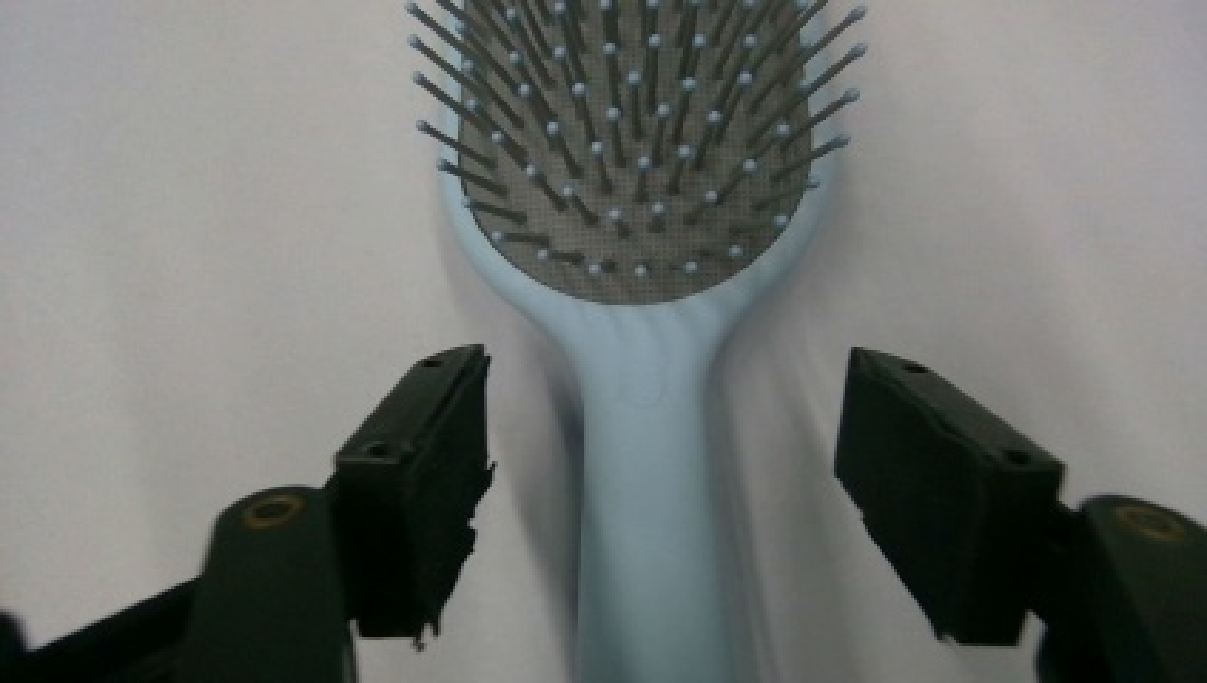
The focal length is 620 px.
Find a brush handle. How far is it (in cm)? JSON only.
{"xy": [656, 638], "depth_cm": 9.3}
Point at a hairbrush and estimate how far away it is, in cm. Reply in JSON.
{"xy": [639, 138], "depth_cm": 10.1}
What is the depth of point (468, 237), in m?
0.11
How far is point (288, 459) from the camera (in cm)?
12.2
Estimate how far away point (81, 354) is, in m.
0.13
